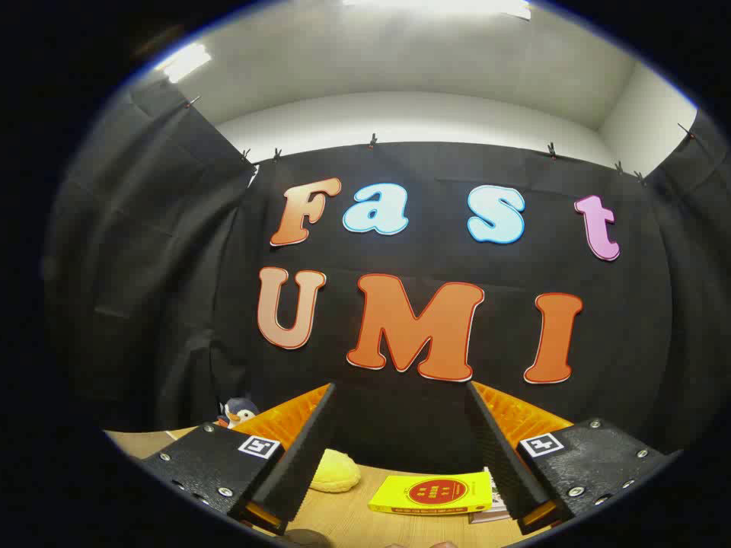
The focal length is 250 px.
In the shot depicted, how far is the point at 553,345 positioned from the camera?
54.2 centimetres

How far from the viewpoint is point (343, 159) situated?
1097 millimetres

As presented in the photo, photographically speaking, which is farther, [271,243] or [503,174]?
[271,243]

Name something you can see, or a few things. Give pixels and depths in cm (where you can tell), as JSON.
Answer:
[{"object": "small plush penguin", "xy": [237, 412], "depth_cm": 50.5}, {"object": "flat yellow book", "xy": [435, 492]}, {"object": "black cloth wall", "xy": [138, 304]}]

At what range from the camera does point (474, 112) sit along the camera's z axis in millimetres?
1104

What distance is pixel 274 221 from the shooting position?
108.1 centimetres

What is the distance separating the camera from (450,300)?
68.5 centimetres

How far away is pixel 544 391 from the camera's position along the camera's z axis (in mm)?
502

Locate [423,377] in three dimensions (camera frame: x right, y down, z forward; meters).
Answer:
(0.156, 0.335, 0.636)

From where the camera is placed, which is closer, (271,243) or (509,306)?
(509,306)

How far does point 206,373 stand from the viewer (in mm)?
865

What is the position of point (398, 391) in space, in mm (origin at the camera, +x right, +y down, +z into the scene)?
(85, 389, 644)

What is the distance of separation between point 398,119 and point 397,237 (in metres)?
0.99

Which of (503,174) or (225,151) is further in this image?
(225,151)

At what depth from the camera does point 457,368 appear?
60.8 cm

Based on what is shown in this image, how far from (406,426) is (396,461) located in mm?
160

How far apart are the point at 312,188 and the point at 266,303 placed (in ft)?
2.00

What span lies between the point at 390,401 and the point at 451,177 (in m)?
0.93
